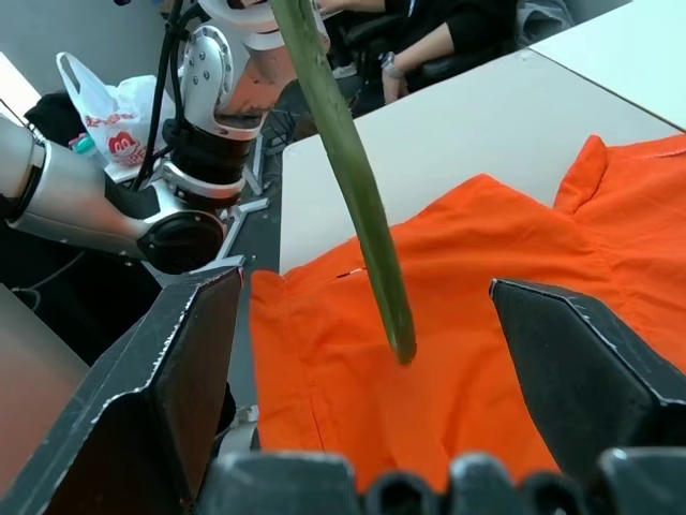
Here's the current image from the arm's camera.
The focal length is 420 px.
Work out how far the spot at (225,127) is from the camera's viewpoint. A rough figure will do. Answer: 29 cm.
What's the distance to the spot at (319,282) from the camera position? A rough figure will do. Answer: 38 cm.
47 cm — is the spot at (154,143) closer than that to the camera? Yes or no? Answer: Yes.
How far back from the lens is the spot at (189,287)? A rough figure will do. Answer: 8 cm.
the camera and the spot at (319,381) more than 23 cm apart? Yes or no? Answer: Yes.
